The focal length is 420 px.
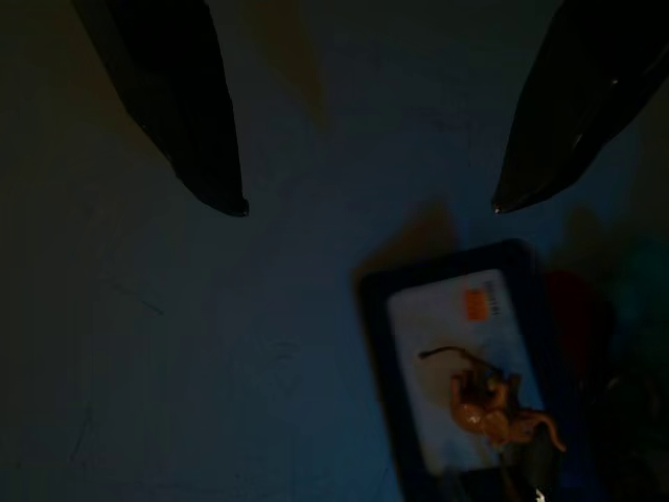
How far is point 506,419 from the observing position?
0.516 ft

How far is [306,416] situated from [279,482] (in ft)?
0.084

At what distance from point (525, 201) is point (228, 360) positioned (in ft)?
0.402

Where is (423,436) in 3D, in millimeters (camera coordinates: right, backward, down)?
(35, -162, 70)

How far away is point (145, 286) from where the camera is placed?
16.6cm

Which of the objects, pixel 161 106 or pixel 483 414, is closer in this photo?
pixel 161 106

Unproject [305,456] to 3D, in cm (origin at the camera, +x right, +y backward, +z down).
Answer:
(-1.1, -16.1, 7.8)

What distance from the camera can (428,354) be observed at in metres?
0.168

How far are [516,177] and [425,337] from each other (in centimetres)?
8.9

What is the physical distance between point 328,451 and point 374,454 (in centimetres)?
1.8

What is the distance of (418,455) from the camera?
6.36 inches

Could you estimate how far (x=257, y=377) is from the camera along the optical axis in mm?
165

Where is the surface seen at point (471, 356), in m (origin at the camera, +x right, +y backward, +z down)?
(0.056, -0.167, 0.040)

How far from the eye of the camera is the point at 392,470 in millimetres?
163

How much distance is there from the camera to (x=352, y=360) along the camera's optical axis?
0.565 ft

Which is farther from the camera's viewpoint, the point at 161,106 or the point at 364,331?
the point at 364,331

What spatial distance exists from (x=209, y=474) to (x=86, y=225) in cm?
10.9

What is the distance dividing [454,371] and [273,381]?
0.238 feet

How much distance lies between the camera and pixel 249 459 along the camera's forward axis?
0.157 metres

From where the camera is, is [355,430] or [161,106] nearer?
[161,106]

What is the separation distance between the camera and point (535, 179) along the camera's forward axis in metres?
0.090
